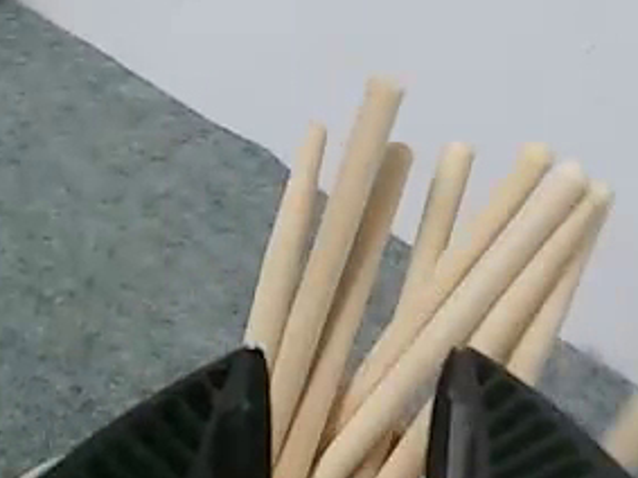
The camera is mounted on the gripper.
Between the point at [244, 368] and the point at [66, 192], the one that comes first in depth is the point at [244, 368].
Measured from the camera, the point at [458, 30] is 41 centimetres away.
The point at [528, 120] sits 41 centimetres from the camera.
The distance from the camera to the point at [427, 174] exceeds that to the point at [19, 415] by 9 centimetres.
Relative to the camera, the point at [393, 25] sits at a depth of 43 centimetres.
